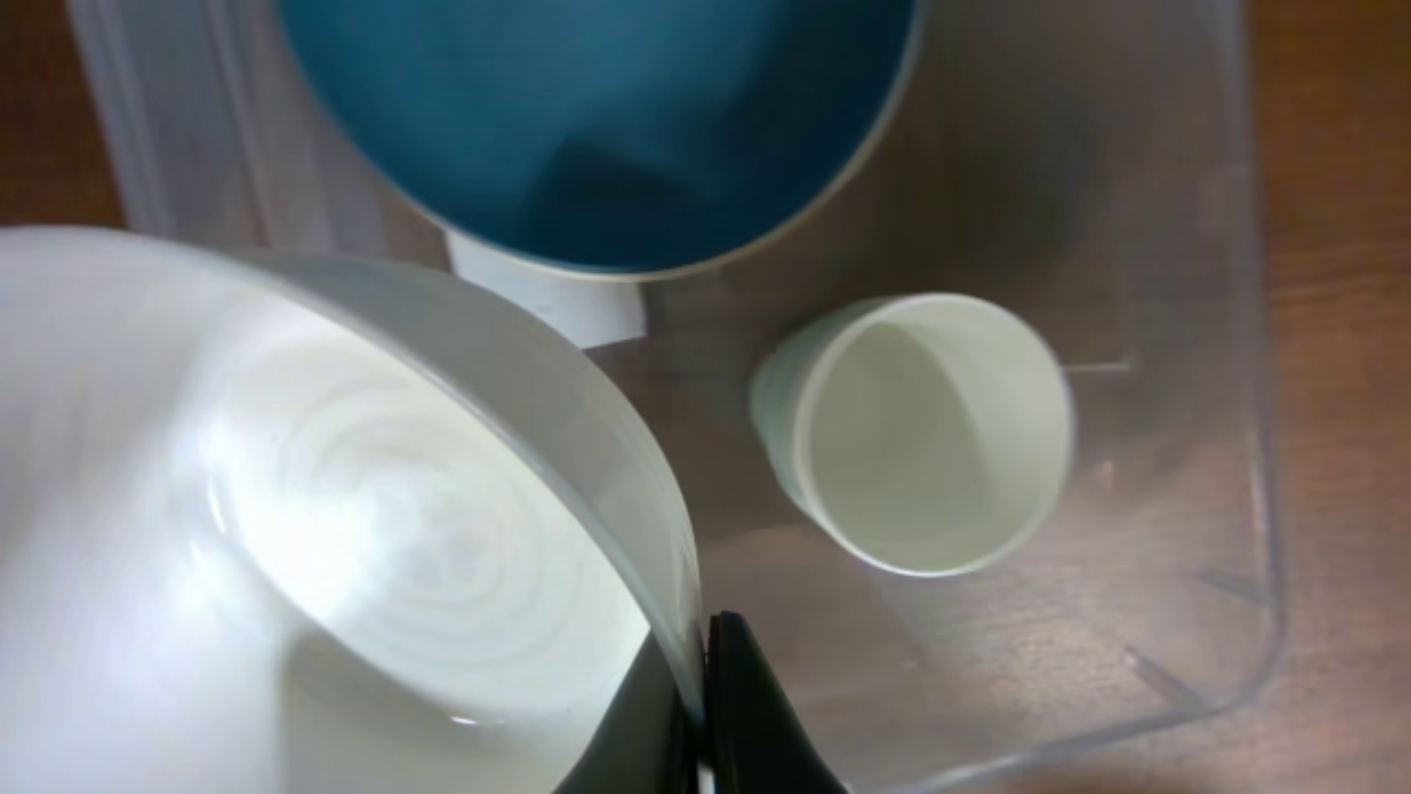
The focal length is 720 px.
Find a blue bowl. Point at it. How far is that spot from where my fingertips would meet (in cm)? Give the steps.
Where the fingertips would meet: at (699, 653), depth ≈ 9.5 cm
Blue bowl: at (614, 133), depth ≈ 27.6 cm
Ahead = object depth − fingertip depth = 27.6 − 9.5 = 18.1 cm
Right of the fingertips ≈ -3.5 cm
Down from the fingertips ≈ -13.6 cm
Total distance = √(ahead² + right² + down²) = √(18.1² + (-3.5)² + (-13.6)²) = 22.9 cm
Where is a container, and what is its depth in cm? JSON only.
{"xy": [1050, 195], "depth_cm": 32.8}
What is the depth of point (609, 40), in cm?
26.9
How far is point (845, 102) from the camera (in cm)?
25.3
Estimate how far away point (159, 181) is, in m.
0.277
